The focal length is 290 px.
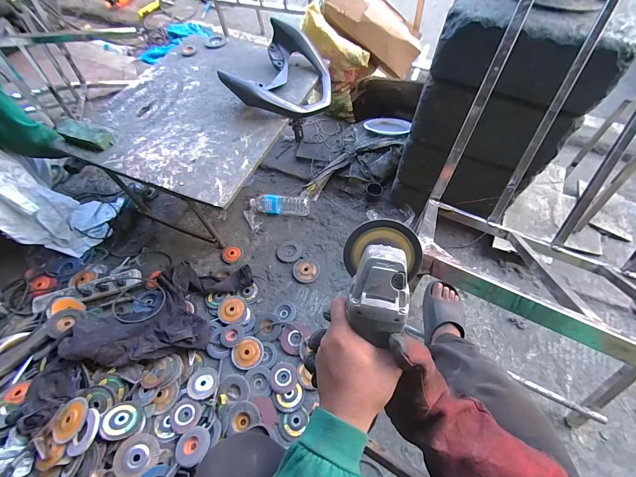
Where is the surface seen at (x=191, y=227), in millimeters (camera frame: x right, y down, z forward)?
(-525, -46, 1193)

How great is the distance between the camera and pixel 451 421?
0.32 metres

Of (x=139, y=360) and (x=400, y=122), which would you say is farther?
(x=400, y=122)

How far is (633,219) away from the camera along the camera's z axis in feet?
3.76

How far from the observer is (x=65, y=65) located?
1.57 m

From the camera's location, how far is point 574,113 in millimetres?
695

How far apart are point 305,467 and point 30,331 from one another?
111.6 centimetres

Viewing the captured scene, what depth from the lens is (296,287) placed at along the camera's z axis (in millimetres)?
1056

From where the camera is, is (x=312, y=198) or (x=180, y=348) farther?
(x=312, y=198)

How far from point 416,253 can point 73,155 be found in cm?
106.8

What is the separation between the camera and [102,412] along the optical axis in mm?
762

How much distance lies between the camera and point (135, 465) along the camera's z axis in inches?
28.34

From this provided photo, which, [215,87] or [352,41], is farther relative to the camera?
[352,41]

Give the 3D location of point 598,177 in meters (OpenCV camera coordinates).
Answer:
(0.620, -0.134, 0.635)

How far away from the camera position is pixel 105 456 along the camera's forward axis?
0.72 metres

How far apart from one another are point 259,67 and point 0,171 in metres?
0.92

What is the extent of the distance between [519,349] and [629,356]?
0.74 m

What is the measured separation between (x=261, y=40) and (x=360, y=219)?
6.094 feet

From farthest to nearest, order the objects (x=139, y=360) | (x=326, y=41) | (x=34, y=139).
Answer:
1. (x=326, y=41)
2. (x=34, y=139)
3. (x=139, y=360)

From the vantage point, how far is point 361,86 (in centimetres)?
129.5

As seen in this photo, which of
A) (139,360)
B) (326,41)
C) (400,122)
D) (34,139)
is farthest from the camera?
(400,122)

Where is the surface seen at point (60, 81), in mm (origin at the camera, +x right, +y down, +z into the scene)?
(-1264, -774, 1414)

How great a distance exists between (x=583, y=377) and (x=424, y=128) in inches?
35.46
